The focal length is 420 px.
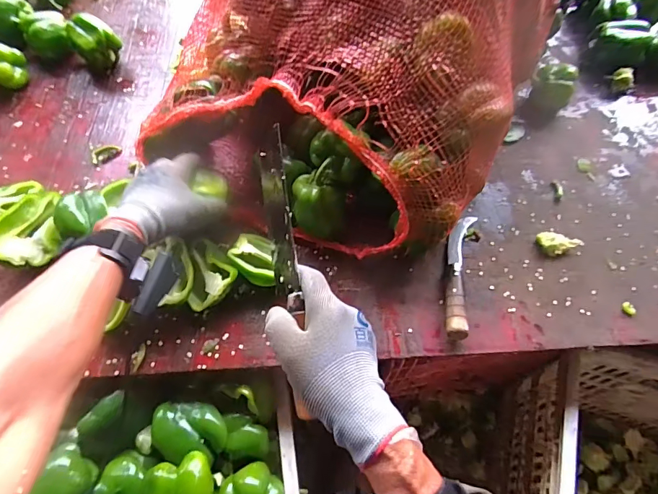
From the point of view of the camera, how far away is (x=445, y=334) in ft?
1.62

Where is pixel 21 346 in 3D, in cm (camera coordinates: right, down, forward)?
(-19.9, 6.4, 27.0)

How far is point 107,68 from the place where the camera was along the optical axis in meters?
0.69

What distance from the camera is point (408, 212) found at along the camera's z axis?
485mm

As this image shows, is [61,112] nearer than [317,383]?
No

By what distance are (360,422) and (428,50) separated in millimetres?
390

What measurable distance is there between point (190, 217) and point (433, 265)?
0.31 m

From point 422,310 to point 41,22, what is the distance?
2.505 ft

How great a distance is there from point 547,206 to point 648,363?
24.1 cm

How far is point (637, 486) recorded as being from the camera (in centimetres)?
65.6

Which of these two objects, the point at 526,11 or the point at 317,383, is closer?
the point at 317,383

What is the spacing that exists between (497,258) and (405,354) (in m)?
0.18

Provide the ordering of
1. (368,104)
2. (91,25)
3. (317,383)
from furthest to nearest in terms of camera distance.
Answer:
(91,25), (368,104), (317,383)

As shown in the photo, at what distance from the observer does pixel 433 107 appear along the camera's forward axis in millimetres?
469

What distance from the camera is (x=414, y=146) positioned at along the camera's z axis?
471 millimetres

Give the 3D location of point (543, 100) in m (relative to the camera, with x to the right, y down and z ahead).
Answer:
(0.343, -0.235, 0.668)

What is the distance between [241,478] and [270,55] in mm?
499

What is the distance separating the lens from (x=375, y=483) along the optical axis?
0.29 meters

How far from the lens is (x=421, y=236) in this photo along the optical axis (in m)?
0.51

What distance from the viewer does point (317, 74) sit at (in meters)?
0.49

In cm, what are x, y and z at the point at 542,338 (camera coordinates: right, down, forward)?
(25.5, 10.9, 49.9)

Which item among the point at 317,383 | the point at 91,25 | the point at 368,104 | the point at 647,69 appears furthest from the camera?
the point at 647,69
